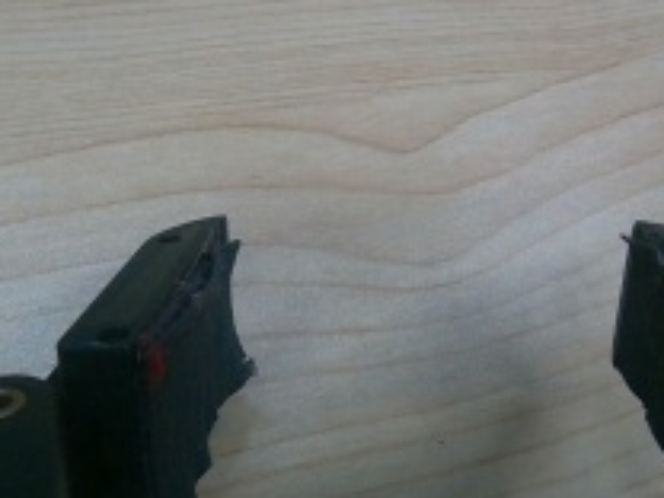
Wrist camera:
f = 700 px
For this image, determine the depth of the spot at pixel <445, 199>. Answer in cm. Around 13.4 cm.
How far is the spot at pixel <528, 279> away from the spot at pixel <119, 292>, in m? Around 0.078 m.
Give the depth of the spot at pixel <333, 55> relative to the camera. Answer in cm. Around 14.9 cm.
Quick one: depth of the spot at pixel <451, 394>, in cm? Around 11.6 cm.
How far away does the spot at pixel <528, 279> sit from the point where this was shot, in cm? Around 12.8 cm.
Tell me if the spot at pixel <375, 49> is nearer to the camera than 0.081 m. No.
